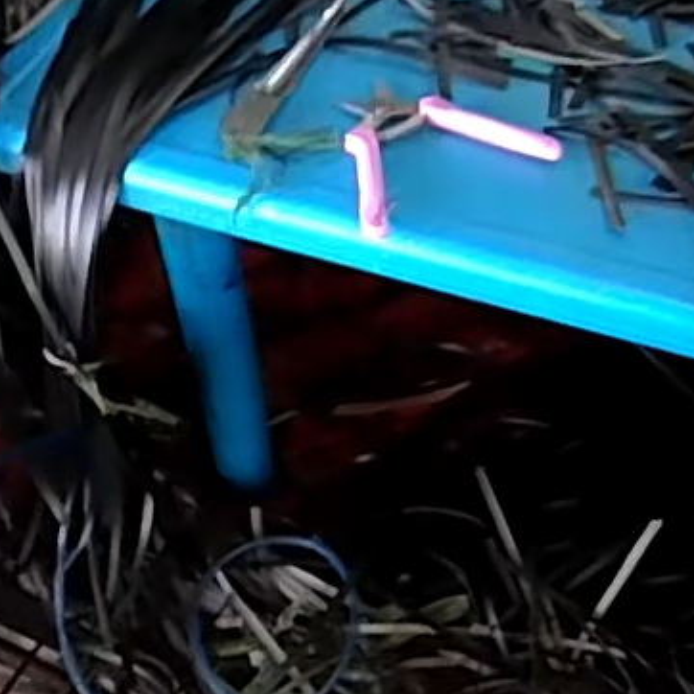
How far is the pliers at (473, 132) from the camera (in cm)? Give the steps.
Edge pixels: (359, 229), (560, 141)
Physical span across the view ≈ 13.7 cm
Span in pixels = √((560 - 359)² + (229 - 141)²) = 219 px
Focal length ≈ 1070 px
Depth = focal length · physical span / span in pixels = 1070 · 13.7 / 219 = 66.9 cm
